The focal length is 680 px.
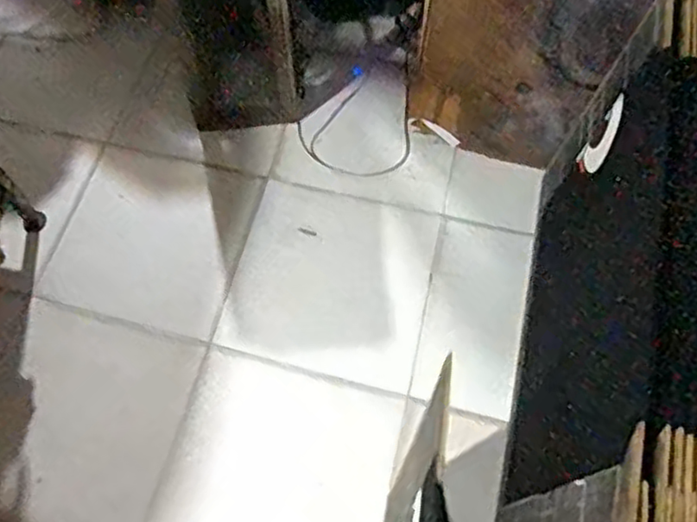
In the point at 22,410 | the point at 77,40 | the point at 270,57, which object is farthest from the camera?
the point at 77,40

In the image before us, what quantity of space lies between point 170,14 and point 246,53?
0.185 meters

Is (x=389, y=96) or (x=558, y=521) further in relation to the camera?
(x=389, y=96)

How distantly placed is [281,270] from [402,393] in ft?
1.145

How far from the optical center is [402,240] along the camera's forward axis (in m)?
1.457

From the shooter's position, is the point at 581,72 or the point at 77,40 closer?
the point at 581,72

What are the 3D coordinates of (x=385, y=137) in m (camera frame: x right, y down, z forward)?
(0.086, -0.294, 1.581)

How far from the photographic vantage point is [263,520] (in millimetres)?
1245

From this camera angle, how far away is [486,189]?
158.3cm

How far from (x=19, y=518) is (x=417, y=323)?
853 mm

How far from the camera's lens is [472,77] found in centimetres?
145.7

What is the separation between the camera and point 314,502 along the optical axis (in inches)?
49.59

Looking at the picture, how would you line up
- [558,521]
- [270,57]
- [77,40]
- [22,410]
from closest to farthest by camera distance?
[558,521], [22,410], [270,57], [77,40]

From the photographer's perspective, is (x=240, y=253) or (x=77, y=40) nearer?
(x=240, y=253)

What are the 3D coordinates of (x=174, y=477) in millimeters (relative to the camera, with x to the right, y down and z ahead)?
(-318, 389, 1258)

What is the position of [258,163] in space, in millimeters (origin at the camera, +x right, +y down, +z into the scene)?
(-216, -235, 1589)

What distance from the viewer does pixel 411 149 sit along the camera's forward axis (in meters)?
1.585

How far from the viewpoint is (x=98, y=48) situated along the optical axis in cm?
173.9

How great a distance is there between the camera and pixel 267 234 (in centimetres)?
144.5

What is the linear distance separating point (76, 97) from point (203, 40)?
56.1 centimetres

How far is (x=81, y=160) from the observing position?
1.536 metres

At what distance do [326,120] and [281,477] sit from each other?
804 millimetres

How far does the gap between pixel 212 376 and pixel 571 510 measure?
71.4 cm
